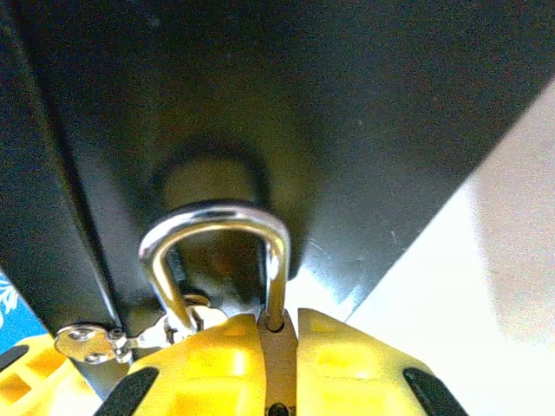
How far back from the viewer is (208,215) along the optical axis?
2.69 inches

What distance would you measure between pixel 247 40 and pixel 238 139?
0.019m

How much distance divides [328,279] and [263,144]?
0.148 ft

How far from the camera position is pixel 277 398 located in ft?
0.228

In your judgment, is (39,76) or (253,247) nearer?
(39,76)

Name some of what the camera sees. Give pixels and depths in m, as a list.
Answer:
- shackle (218,216): 0.069 m

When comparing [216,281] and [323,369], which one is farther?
[216,281]

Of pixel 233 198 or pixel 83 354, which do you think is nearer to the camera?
pixel 233 198

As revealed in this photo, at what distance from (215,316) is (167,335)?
0.055 ft

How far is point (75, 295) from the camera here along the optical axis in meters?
0.089

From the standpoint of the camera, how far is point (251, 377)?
64mm

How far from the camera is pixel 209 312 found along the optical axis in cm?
9.4

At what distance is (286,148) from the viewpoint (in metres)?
0.068

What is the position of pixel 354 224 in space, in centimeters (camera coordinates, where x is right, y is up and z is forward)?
(1.8, -0.4, 7.7)

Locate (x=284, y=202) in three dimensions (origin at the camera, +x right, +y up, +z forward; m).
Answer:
(0.002, 0.001, 0.077)

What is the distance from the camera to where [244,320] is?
0.278 ft

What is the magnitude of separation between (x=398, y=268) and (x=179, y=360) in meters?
0.059

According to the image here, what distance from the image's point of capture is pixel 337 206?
0.073 metres
